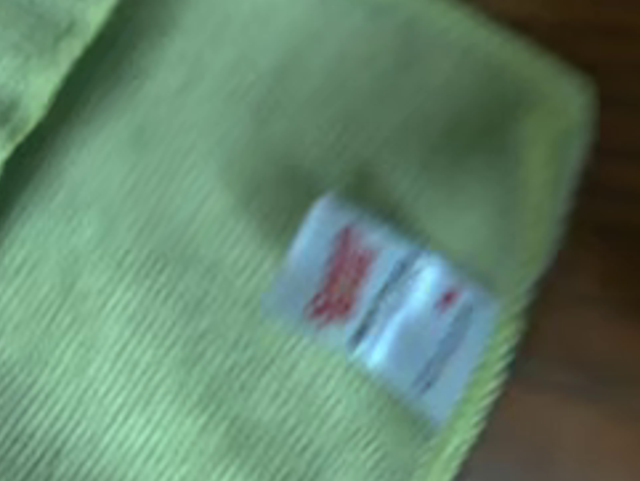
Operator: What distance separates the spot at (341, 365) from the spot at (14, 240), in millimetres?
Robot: About 66 millimetres, straight-line.
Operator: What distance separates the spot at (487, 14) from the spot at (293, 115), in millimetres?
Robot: About 36 millimetres, straight-line.
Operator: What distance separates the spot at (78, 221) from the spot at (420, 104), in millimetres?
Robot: About 65 millimetres, straight-line.
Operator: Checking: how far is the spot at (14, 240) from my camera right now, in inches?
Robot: It's 6.3 inches away.
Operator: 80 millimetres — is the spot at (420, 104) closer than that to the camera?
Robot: no
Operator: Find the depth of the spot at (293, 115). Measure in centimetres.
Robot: It's 15.1 centimetres away.
